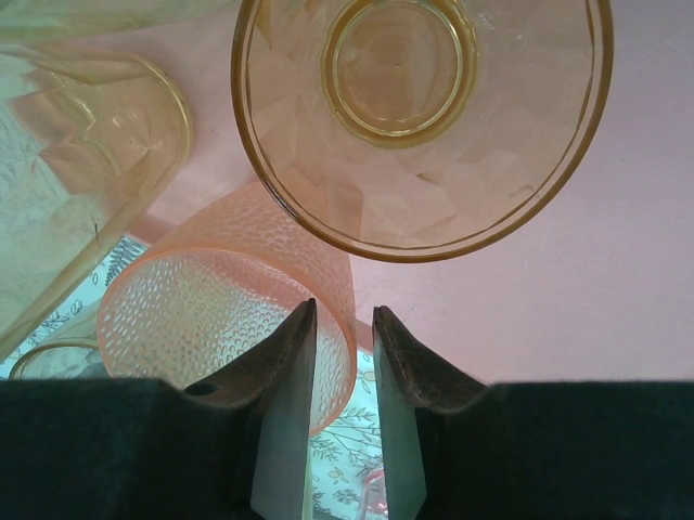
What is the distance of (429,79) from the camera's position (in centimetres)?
17.3

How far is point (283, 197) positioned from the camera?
10.7 centimetres

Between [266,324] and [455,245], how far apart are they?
13.5cm

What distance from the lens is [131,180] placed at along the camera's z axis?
19.5cm

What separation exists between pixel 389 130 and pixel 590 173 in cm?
9.3

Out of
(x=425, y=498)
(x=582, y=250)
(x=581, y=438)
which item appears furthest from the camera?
(x=582, y=250)

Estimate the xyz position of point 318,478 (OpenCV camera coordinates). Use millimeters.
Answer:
(-22, 158, 305)

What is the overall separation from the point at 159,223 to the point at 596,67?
193 millimetres

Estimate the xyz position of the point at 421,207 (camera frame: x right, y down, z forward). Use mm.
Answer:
(22, -16, 131)

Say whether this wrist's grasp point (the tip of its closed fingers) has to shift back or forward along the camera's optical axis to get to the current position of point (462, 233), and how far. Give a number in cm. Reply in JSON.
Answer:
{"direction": "back", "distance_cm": 3.7}

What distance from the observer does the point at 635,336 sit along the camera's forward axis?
0.230 m

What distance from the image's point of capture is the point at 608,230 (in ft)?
0.666

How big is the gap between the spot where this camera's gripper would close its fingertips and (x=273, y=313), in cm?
8.3

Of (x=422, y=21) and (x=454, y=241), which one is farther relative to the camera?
(x=422, y=21)

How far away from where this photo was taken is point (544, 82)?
0.104 metres

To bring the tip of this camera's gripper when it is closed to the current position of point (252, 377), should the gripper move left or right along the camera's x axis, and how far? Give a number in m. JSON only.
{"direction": "left", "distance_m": 0.017}

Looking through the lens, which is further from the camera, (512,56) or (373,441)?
(373,441)

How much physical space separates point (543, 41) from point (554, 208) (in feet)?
0.371

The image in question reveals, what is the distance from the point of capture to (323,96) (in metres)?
0.175

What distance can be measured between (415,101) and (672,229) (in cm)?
13.8

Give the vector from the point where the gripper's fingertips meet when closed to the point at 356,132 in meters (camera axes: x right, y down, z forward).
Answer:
(0.005, -0.073, 0.034)

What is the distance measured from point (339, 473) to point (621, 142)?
0.875ft

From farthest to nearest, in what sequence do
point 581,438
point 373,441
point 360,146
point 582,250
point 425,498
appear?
point 373,441
point 582,250
point 360,146
point 425,498
point 581,438

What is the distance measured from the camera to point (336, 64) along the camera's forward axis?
17.1cm

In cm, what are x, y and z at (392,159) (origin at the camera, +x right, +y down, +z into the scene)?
(1.8, -4.2, 18.3)

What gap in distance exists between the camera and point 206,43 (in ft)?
0.570

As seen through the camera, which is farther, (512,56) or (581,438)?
(512,56)
